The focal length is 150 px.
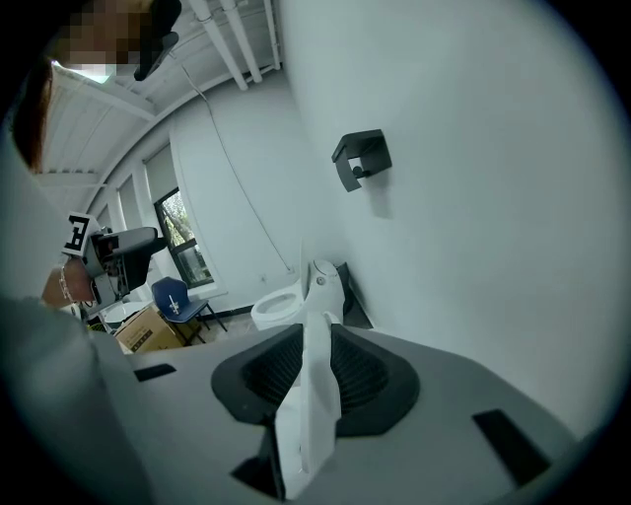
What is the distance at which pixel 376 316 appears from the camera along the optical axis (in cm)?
84.1

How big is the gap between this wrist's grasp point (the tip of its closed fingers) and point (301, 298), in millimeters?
874

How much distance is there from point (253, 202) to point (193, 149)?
1.00 metres

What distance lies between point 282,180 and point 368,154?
115.4 centimetres

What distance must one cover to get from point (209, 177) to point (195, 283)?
159.8cm

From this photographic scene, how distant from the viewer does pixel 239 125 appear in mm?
1184

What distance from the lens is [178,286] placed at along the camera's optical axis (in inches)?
51.48

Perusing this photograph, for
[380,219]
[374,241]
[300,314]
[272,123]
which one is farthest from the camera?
[272,123]

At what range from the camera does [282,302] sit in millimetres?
1130

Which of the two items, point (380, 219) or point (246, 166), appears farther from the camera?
point (246, 166)

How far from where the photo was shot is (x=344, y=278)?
136.5 centimetres

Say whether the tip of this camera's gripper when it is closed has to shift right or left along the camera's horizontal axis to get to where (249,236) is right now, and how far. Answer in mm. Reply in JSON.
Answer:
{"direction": "left", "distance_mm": 678}

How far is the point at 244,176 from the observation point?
4.366 ft

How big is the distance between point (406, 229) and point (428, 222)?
0.278ft

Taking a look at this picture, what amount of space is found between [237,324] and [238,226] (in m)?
1.11

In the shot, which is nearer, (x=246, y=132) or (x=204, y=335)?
(x=246, y=132)

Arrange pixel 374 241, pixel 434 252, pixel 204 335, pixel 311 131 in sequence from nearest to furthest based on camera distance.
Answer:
pixel 434 252 → pixel 374 241 → pixel 311 131 → pixel 204 335

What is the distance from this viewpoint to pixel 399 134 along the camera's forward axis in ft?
0.81

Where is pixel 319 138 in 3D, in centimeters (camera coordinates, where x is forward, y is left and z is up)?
(86.4, -3.3, 75.6)

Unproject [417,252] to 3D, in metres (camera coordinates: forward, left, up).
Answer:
(0.328, -0.255, -0.005)

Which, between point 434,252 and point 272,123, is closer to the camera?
point 434,252

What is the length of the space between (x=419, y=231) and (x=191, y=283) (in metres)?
2.76

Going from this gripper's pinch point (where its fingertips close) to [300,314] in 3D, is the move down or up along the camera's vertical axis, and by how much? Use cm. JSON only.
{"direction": "down", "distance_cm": 29.9}

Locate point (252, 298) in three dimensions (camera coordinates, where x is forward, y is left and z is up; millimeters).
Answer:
(1680, 750, -576)

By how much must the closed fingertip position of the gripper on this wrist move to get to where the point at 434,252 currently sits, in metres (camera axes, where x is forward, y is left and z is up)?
(0.162, -0.262, 0.048)

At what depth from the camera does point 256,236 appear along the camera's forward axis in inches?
58.97

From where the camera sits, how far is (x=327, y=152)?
820 mm
